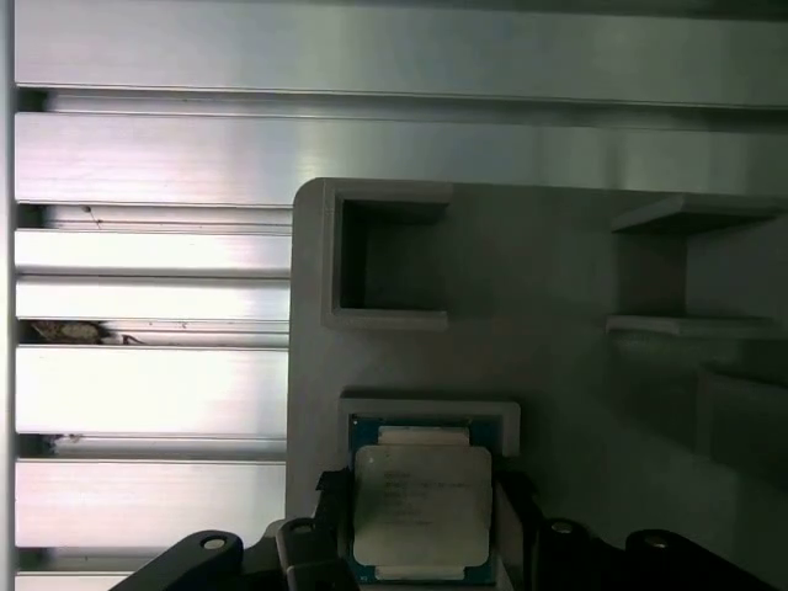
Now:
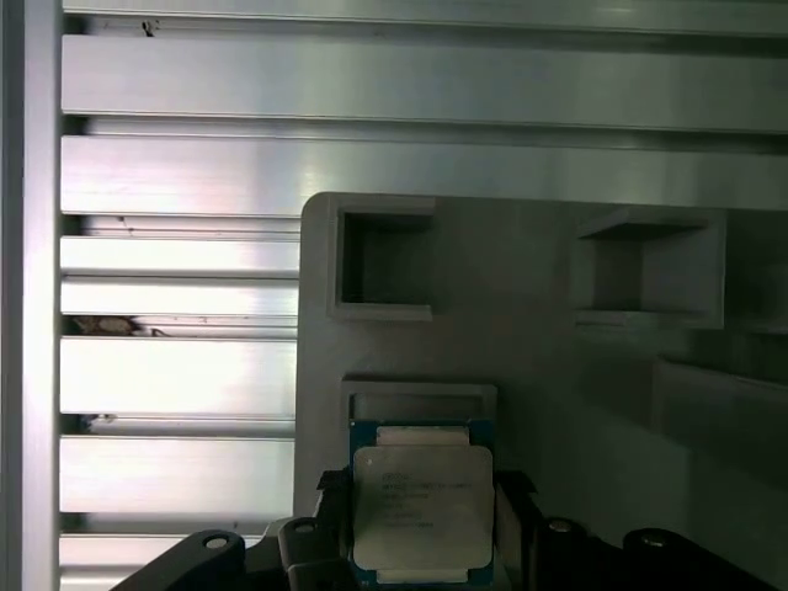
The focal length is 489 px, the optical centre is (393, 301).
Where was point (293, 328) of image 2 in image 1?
[285, 334]
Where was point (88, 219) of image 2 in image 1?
[49, 210]
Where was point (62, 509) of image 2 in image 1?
[18, 543]
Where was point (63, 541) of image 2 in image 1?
[20, 580]
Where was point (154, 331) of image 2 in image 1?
[126, 338]
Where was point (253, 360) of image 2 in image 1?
[239, 371]
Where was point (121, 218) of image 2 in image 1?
[87, 208]
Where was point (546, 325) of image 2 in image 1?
[575, 332]
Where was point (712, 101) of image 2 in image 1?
[765, 74]
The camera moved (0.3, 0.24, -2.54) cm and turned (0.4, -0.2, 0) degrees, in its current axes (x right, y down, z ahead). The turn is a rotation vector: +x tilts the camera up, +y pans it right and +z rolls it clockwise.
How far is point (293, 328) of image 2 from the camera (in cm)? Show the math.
In image 1: (285, 334)
Lens distortion: small
Corrected for the turn = (285, 334) rotated by (-0.4, 0.2, 0) degrees = (287, 337)
Shift in y = 337 − 328 = 9 px, too small to triangulate
Depth by eye ≈ 19.7 cm
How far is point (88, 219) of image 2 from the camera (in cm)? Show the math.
In image 1: (49, 210)
Lens distortion: small
Corrected for the turn = (49, 210) rotated by (-0.4, 0.2, 0) degrees = (52, 214)
Shift in x = 52 − 88 = -36 px
Pixels from centre = 52 − 393 = -341 px
Depth = (focal length × move right − pixels from centre × move ahead) ÷ shift = (489 × 0.3 − (-341) × (-2.54)) ÷ (-36) = (146.7 − 866.14) ÷ (-36) = -719.44 ÷ (-36) = 20.0 cm
